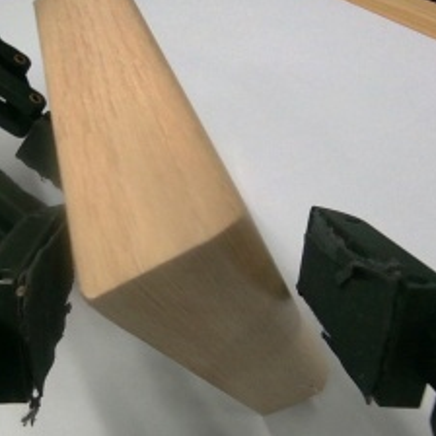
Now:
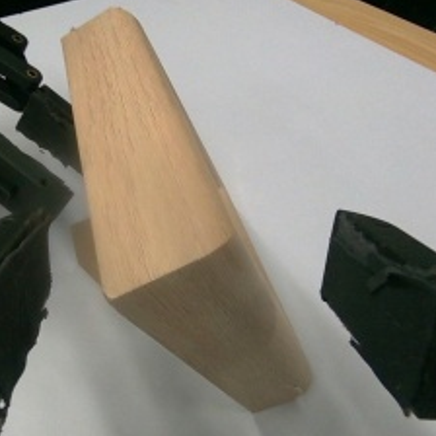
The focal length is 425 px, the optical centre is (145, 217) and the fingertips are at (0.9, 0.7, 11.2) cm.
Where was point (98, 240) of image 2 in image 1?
[73, 227]
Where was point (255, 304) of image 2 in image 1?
[270, 298]
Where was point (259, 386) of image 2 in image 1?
[270, 388]
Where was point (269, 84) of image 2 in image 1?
[269, 63]
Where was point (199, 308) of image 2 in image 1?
[202, 305]
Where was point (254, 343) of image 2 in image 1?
[266, 343]
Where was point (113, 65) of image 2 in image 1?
[92, 23]
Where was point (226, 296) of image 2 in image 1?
[237, 289]
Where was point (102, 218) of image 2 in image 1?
[78, 200]
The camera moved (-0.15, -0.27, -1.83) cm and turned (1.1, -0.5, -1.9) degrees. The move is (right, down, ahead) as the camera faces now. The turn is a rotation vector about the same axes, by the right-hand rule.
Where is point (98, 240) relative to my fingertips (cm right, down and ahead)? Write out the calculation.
Same point in image 1: (73, 227)
Lens distortion: small
Without the rotation = (73, 227) rotated by (-1.1, 0.5, 1.9) degrees = (76, 233)
Parallax in x = 76 − 98 = -22 px
Pixels from centre = 76 − 145 = -69 px
Depth = (focal length × move right − pixels from centre × move ahead) ÷ parallax = (425 × (-0.15) − (-69) × (-1.83)) ÷ (-22) = (-63.75 − 126.27) ÷ (-22) = -190.02 ÷ (-22) = 8.6 cm
Right of the camera = (x − centre x) × depth ÷ focal length = (98 − 145) × 8.6 ÷ 425 = -1.0 cm
Down from the camera = (y − centre y) × depth ÷ focal length = (240 − 217) × 8.6 ÷ 425 = 0.5 cm
Offset = (right, down, depth) − fingertips = (-1.0, 0.5, 8.6) − (0.9, 0.7, 11.2) = (-1.9, -0.2, -2.6) cm
Between the fingers? yes
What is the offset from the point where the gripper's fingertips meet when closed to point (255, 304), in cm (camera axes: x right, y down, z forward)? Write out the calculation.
Same point in image 1: (270, 298)
Lens distortion: small
Without the rotation = (270, 298) rotated by (-1.1, 0.5, 1.9) degrees = (272, 311)
Parallax in x = 272 − 255 = 17 px
Pixels from centre = 272 − 145 = 127 px
Depth = (focal length × move right − pixels from centre × move ahead) ÷ parallax = (425 × (-0.15) − 127 × (-1.83)) ÷ 17 = (-63.75 − (-232.41)) ÷ 17 = 168.66 ÷ 17 = 9.9 cm
Right of the camera = (x − centre x) × depth ÷ focal length = (255 − 145) × 9.9 ÷ 425 = 2.6 cm
Down from the camera = (y − centre y) × depth ÷ focal length = (304 − 217) × 9.9 ÷ 425 = 2.0 cm
Offset = (right, down, depth) − fingertips = (2.6, 2.0, 9.9) − (0.9, 0.7, 11.2) = (1.7, 1.3, -1.3) cm
Between the fingers? yes
